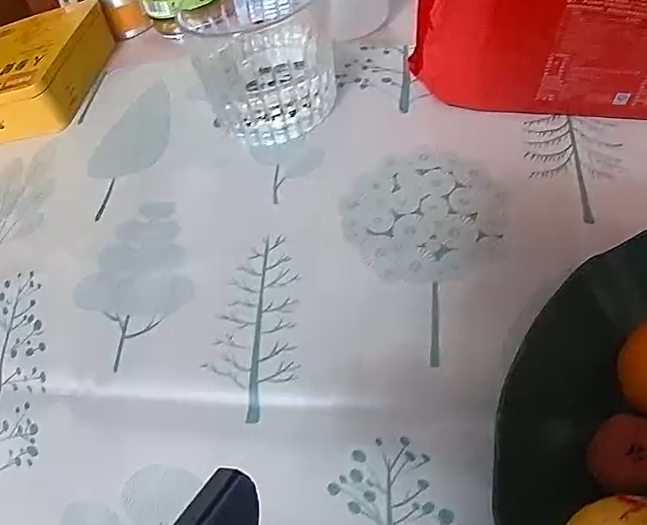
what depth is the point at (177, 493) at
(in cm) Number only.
22.2
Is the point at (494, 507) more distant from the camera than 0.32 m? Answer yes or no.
no
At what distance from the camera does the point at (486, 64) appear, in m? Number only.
0.267
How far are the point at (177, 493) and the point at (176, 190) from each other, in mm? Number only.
167
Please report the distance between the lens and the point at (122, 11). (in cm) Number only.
38.9
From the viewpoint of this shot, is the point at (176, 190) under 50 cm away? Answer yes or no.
yes
